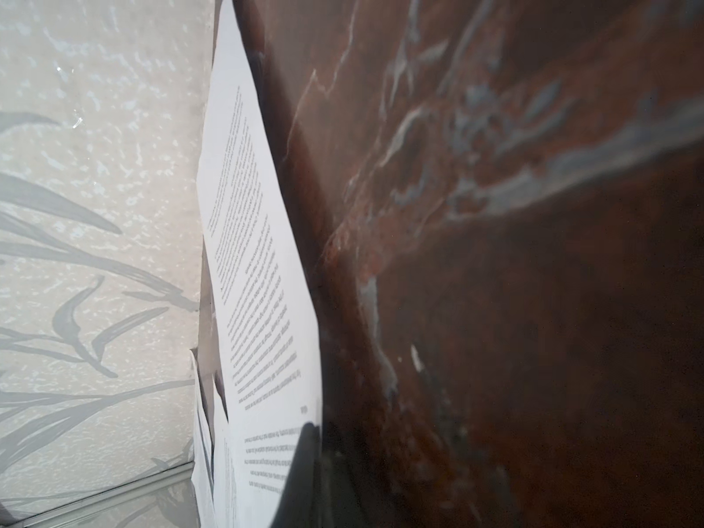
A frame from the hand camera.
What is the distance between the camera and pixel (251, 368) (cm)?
Somewhere near 17.5 cm.

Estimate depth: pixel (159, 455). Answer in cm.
It's about 66.7 cm away.

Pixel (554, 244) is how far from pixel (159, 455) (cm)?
Just about 90.7 cm.

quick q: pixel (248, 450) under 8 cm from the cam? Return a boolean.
false

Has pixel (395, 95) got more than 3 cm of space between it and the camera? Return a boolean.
true

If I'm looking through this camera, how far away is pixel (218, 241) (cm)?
The depth is 23.9 cm.

